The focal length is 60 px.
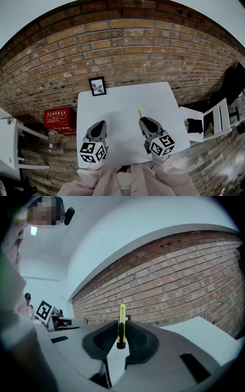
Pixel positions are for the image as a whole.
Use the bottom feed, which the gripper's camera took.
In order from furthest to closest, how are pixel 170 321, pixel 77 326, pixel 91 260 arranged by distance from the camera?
pixel 91 260, pixel 170 321, pixel 77 326

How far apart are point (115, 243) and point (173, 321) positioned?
798 millimetres

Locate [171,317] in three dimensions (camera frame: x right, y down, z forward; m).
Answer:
(0.351, 0.180, 0.326)

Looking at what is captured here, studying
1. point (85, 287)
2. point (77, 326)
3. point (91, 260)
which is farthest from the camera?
point (85, 287)

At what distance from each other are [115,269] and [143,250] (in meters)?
0.33

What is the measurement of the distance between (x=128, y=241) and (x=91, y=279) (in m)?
0.73

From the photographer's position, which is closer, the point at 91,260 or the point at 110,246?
the point at 110,246

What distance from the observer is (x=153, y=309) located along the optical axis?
40.2 cm

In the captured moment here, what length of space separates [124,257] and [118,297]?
0.41 metres

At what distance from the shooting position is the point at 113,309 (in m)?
0.59

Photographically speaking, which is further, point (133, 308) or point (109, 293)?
point (109, 293)

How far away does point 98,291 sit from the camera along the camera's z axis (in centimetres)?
72.8

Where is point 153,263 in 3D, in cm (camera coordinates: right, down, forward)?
(24.1, -23.8, 40.6)

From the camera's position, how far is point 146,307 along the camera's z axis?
426 mm

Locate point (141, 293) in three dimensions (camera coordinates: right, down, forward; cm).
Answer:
(15.1, -0.1, 45.3)

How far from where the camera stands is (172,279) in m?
0.34

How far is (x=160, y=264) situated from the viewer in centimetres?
37.5

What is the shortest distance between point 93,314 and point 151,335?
89.7cm

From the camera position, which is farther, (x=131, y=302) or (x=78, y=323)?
(x=131, y=302)

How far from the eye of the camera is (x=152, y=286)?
0.41 meters

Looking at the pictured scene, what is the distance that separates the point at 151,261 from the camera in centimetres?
41.2

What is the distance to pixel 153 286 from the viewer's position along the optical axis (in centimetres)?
40.8

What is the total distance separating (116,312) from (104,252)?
61.1cm
